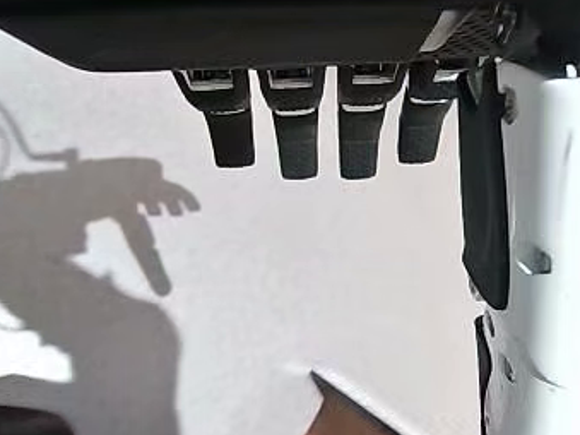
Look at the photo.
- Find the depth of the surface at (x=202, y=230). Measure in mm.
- 689 millimeters
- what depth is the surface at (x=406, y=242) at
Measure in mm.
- 799 millimeters
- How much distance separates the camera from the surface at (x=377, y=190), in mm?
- 792 millimeters
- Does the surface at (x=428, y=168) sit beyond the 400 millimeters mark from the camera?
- Yes
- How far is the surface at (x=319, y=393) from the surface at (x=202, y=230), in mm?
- 255 millimeters
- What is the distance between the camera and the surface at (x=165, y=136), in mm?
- 687 millimeters
